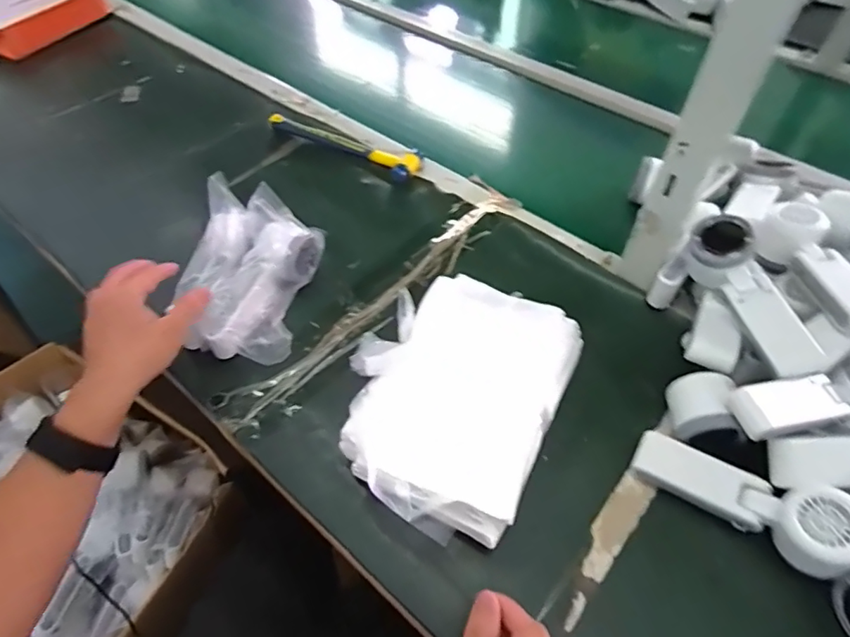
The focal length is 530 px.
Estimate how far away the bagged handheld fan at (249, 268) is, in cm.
56.2
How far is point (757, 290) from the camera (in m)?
0.46
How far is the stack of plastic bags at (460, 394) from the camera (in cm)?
49.2
